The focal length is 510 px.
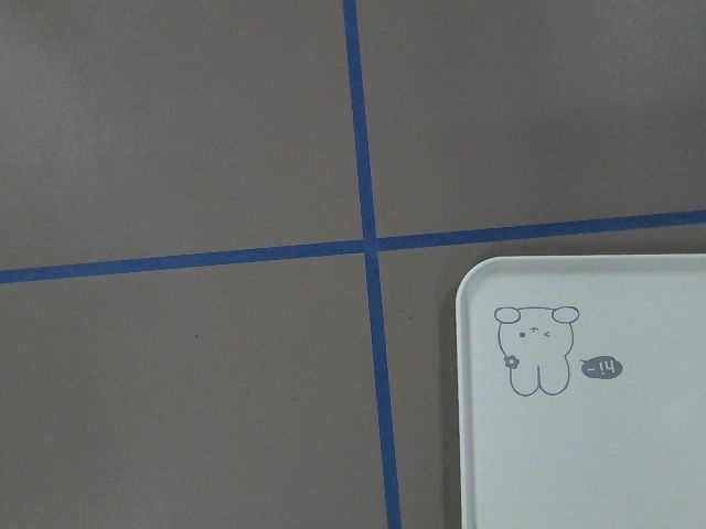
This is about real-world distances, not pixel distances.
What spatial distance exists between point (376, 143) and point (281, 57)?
0.100m

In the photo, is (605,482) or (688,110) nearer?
(605,482)

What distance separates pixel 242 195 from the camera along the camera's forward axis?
0.386 metres

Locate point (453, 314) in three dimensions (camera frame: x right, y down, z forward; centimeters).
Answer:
(7.3, 3.4, 37.3)

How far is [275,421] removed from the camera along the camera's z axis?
370 millimetres

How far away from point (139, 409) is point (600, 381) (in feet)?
1.090

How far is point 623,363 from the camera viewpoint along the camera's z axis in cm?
36.3

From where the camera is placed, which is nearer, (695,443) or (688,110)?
(695,443)

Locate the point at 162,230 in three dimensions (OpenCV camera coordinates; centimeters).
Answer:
(-14.3, -2.8, 38.6)

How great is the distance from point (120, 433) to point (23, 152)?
0.227 m

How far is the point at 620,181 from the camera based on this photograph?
1.241 feet

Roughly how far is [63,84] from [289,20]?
0.601 ft

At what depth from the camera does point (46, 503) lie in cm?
37.1

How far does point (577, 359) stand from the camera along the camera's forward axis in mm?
364

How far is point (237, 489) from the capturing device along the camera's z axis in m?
0.367

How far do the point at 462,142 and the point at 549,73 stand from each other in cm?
8.5

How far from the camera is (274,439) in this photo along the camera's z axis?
36.9 centimetres

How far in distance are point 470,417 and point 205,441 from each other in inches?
7.51

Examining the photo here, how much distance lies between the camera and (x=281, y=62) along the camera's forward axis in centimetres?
39.5

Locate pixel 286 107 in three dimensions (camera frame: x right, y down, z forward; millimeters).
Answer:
(-51, -122, 392)
